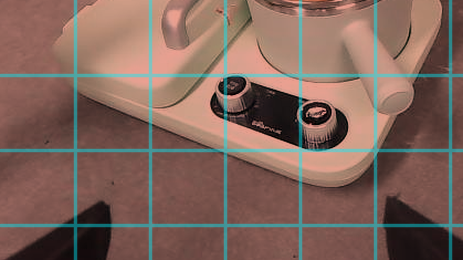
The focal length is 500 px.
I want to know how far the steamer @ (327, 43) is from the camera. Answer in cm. 42.6
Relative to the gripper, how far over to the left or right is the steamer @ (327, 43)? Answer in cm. right 6.9
